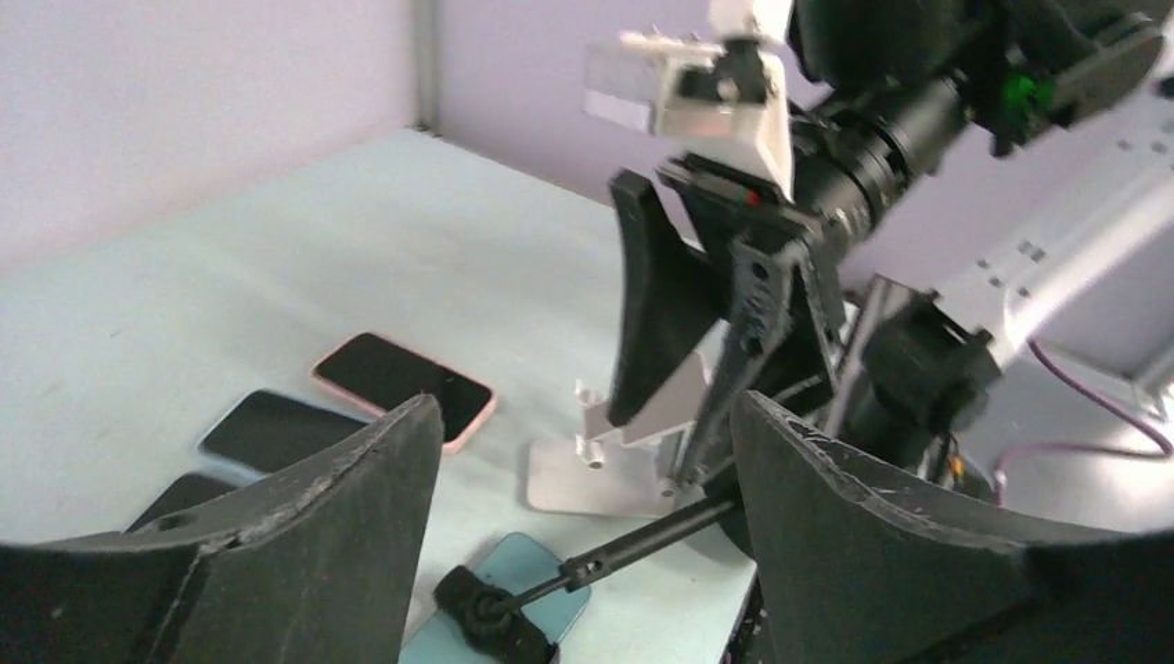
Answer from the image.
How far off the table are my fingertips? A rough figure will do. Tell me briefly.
The drop is 0.28 m.
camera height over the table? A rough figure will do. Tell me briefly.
The camera is at 0.38 m.
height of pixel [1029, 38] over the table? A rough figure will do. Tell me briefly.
It's 0.35 m up.
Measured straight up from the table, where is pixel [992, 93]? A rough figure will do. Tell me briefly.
It's 0.32 m up.
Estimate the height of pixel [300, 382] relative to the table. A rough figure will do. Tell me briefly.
Its height is 0.00 m.
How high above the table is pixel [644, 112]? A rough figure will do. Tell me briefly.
It's 0.32 m up.
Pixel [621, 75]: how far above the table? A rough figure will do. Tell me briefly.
Its height is 0.33 m.
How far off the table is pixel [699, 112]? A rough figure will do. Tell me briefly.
Its height is 0.32 m.
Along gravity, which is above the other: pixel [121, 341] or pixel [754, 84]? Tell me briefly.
It's pixel [754, 84].
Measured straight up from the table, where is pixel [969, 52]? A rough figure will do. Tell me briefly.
It's 0.34 m up.
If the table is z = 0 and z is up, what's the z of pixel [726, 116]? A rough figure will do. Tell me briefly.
Its height is 0.32 m.
